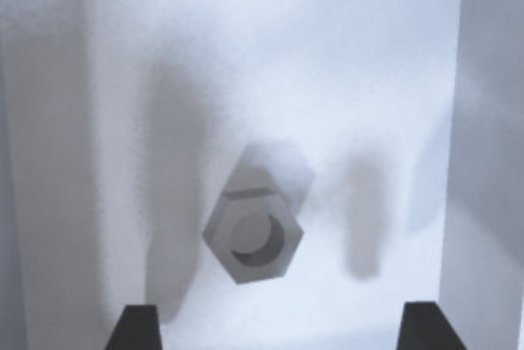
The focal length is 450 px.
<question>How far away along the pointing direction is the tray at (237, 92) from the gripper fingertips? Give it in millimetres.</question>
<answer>36</answer>
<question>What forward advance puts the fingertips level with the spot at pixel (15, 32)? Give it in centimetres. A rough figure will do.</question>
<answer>3</answer>
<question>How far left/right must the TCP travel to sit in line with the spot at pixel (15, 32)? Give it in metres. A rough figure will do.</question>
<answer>0.07 left</answer>
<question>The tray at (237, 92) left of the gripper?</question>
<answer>yes</answer>
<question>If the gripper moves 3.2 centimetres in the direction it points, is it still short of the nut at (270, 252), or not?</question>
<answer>no</answer>
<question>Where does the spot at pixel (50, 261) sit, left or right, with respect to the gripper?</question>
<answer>left</answer>
